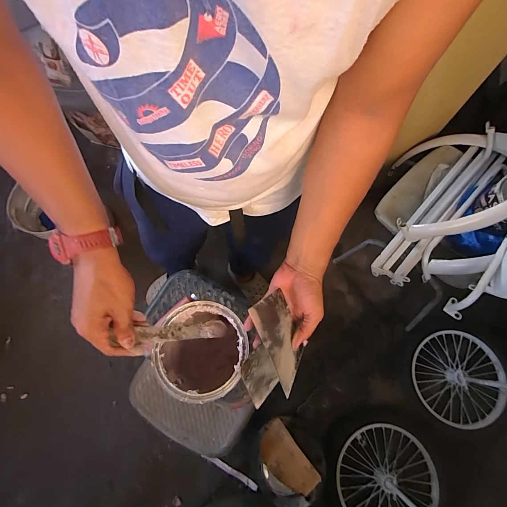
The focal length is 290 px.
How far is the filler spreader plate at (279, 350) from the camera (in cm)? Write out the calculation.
Edge pixels: (249, 307), (289, 396)
Physical size: about 14.8 cm
Size in pixels = sqrt((289 - 249)^2 + (396 - 307)^2) = 98 px
Distance = focal length * physical size / size in pixels = 290 * 14.8 / 98 = 43.8 cm
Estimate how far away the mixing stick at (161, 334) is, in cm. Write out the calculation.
Edge pixels: (109, 337), (227, 327)
Physical size: about 20.1 cm
Size in pixels = sqrt((227 - 109)^2 + (337 - 327)^2) = 118 px
Distance = focal length * physical size / size in pixels = 290 * 20.1 / 118 = 49.4 cm
